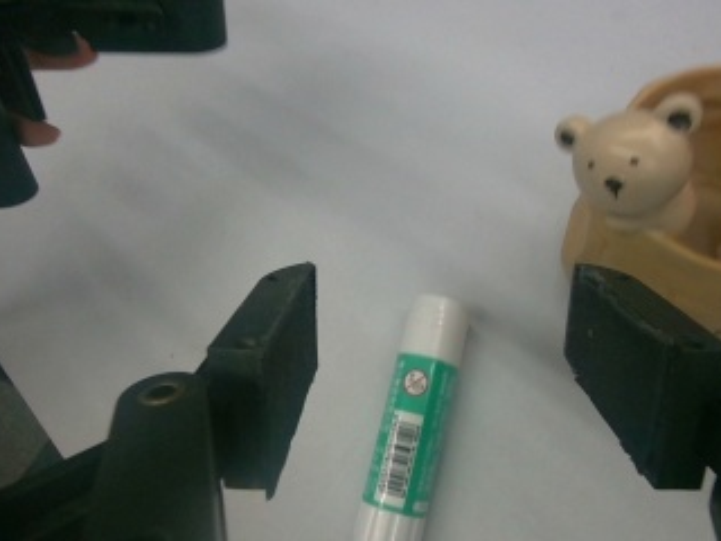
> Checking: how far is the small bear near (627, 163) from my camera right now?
~0.111 metres
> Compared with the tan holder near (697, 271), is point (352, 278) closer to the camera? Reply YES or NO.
NO
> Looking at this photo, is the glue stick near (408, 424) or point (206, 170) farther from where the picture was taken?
Point (206, 170)
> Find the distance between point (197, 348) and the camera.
~0.252 metres
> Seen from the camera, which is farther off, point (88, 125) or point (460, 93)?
Point (88, 125)
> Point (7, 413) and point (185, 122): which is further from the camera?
Point (7, 413)
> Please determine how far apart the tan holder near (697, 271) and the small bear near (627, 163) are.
~0.038 metres
